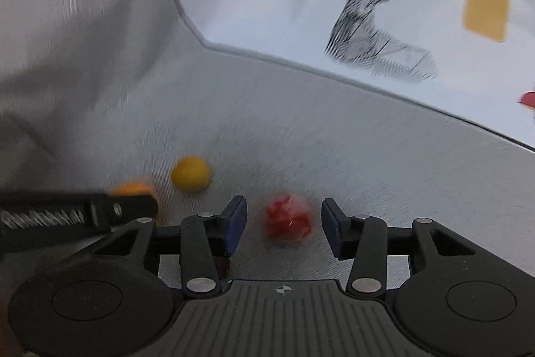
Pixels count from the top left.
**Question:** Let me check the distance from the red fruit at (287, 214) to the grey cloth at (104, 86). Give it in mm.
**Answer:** 212 mm.

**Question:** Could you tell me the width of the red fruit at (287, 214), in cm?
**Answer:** 3 cm.

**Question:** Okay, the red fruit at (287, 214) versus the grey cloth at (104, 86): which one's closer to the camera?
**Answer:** The red fruit.

